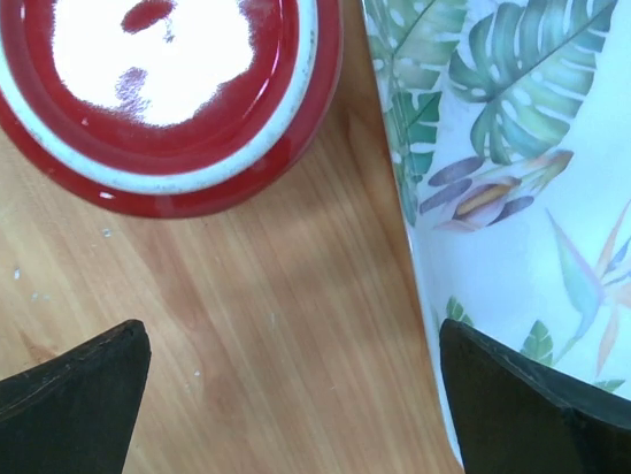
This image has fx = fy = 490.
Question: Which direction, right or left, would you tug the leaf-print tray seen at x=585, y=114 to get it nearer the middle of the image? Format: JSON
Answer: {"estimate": "left"}

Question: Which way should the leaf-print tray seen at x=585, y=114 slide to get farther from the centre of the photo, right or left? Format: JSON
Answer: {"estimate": "right"}

